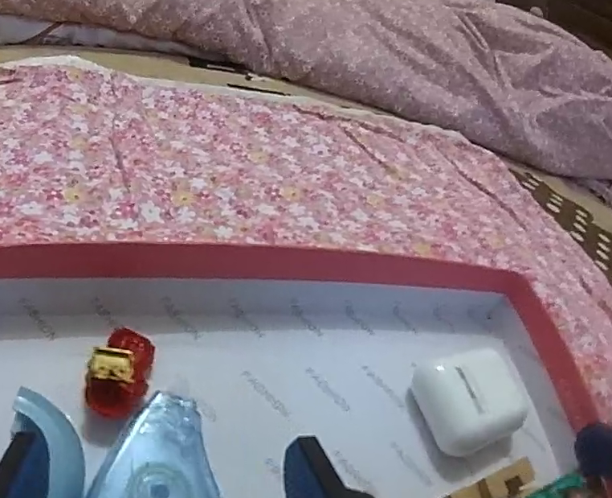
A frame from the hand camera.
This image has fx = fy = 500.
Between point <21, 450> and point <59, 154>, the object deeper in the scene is point <59, 154>.
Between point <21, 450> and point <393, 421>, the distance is 14.1 centimetres.
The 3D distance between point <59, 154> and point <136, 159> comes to 4.7 centimetres.
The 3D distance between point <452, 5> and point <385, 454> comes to 76.5 centimetres.
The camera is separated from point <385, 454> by 17.4 centimetres.
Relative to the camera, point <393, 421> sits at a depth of 18.6 centimetres.
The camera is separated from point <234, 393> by 16.8 centimetres.
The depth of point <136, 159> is 28.1 centimetres.
